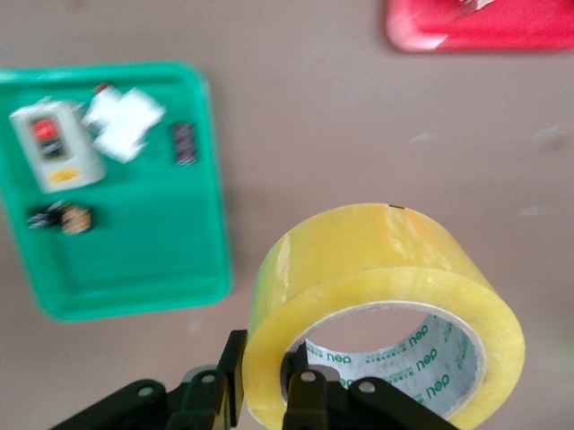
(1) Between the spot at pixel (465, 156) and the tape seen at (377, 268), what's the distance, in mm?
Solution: 490
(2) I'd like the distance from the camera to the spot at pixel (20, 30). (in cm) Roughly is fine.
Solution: 40
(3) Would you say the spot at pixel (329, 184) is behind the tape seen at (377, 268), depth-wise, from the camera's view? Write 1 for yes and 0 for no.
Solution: 1
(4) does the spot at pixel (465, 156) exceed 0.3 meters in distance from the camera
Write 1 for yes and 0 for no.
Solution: 1
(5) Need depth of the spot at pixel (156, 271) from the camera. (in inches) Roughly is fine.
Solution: 20
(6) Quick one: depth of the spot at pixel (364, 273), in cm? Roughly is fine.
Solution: 11
